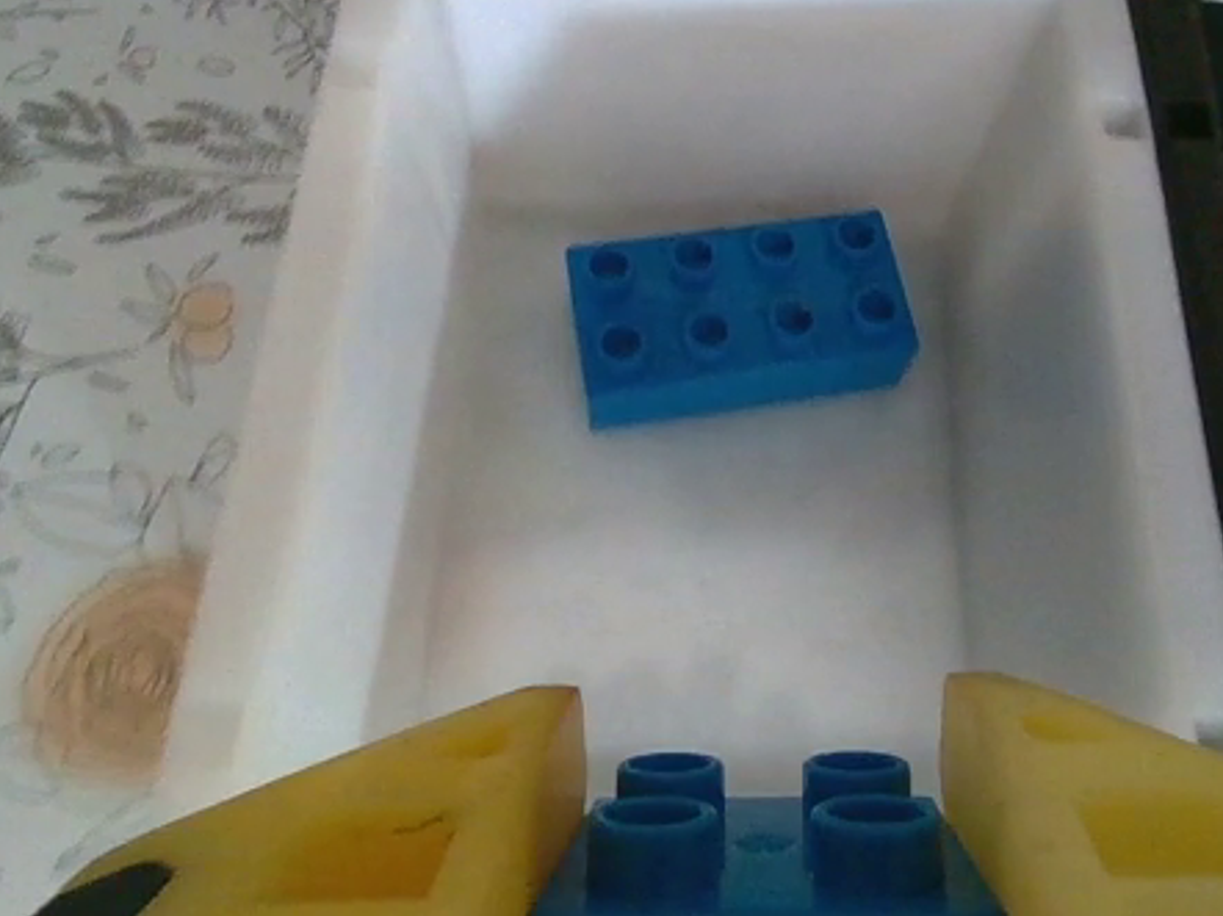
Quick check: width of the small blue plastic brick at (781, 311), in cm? 3.4 cm
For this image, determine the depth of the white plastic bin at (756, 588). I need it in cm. 20.2 cm
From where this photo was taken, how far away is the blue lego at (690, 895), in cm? 7.1 cm
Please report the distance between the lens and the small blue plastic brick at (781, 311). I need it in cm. 20.0 cm
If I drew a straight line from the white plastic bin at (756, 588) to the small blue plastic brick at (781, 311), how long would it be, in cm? 5.2 cm
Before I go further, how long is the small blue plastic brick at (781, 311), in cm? 6.2 cm
